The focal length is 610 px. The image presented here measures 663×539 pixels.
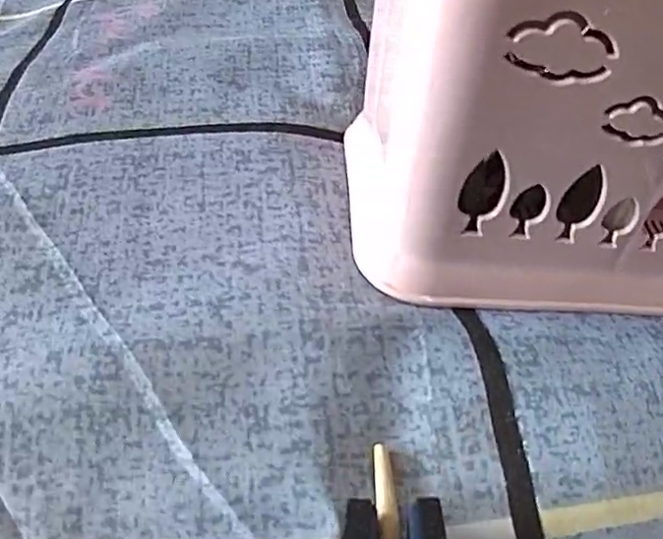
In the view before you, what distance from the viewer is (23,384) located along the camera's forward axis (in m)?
0.135

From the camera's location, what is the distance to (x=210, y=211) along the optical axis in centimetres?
18.5

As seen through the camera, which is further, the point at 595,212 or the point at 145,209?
the point at 145,209

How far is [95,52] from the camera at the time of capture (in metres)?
0.260

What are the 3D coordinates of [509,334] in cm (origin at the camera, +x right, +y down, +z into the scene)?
(4.8, 1.7, 15.9)

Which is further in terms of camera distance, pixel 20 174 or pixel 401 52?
pixel 20 174

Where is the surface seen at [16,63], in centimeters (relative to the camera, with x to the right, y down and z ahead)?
(-15.3, -10.5, 25.5)

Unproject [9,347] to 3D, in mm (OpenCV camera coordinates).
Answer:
(-85, 18, 143)

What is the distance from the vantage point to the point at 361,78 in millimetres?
252

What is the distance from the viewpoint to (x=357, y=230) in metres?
0.182

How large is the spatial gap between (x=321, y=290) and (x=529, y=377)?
0.198 feet

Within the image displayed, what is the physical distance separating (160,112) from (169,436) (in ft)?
0.459

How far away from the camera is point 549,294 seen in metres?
0.170

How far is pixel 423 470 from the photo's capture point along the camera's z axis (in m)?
0.129

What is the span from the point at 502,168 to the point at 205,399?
9.0cm

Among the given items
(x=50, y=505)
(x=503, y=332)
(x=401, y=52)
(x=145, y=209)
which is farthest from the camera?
(x=145, y=209)

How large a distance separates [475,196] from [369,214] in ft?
0.119

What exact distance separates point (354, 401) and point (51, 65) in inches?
8.62

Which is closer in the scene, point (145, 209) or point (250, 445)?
point (250, 445)

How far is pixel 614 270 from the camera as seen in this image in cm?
16.7

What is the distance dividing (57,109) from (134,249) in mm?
97

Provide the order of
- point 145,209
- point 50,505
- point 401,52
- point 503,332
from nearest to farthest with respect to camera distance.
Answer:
point 50,505 → point 401,52 → point 503,332 → point 145,209

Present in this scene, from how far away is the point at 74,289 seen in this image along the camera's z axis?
0.158 metres
